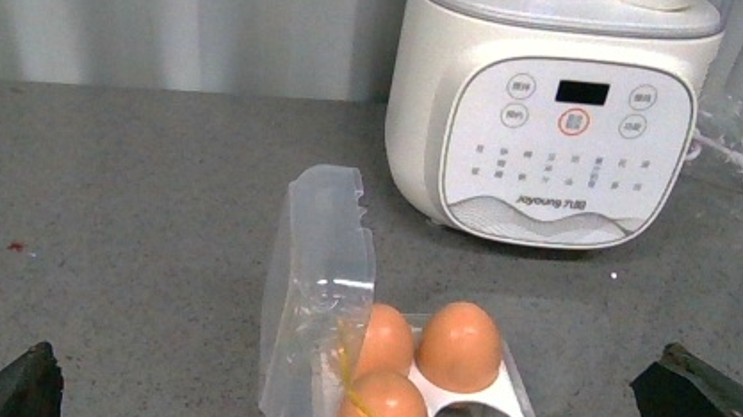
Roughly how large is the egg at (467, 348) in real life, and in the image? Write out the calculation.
Real size ≈ 3.9 cm
Opposite edges: (423, 335), (501, 359)
Apparent size = √((501 - 423)² + (359 - 335)²) = 82 px
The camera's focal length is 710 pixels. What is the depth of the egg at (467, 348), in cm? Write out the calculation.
Distance = focal length · real size / apparent size = 710 · 3.9 / 82 = 33.8 cm
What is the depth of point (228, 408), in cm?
37.3
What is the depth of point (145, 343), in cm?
41.2
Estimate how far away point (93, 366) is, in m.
0.394
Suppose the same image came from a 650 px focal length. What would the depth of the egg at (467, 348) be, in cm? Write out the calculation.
Distance = focal length · real size / apparent size = 650 · 3.9 / 82 = 30.9 cm
